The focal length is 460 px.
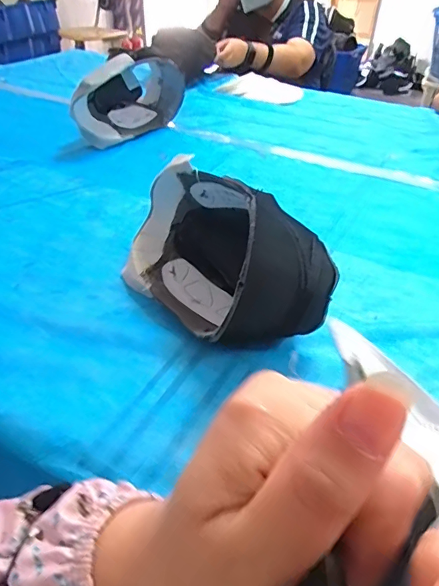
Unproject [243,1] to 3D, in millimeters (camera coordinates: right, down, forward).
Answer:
(80, -982, 1536)

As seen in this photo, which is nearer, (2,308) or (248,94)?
(2,308)

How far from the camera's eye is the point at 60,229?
0.66 m

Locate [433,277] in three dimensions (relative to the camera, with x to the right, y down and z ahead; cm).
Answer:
(27.3, -1.9, 58.2)

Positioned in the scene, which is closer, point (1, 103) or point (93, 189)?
point (93, 189)

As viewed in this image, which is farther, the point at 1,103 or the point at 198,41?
the point at 198,41

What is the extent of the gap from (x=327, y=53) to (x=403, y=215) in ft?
4.01

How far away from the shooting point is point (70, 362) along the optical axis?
454mm

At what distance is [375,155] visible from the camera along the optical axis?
0.89 meters

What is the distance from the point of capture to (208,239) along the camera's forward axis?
1.811 feet

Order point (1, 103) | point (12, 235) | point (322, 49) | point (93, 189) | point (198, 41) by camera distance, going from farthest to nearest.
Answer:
point (322, 49) → point (198, 41) → point (1, 103) → point (93, 189) → point (12, 235)

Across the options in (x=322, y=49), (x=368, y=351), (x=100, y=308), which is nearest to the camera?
(x=368, y=351)

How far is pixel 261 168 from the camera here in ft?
2.72

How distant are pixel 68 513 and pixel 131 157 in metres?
0.76

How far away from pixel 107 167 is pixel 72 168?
75 millimetres

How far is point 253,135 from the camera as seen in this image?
3.220 feet

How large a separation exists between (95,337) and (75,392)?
7.1 cm

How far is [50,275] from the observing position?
0.57 meters

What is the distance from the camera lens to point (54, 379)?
1.435 ft

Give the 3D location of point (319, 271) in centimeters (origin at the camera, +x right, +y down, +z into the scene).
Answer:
(9.6, -2.1, 44.0)

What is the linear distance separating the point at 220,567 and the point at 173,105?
1015 millimetres

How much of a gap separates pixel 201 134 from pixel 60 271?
0.53 meters

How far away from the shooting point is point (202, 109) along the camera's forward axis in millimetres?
1103
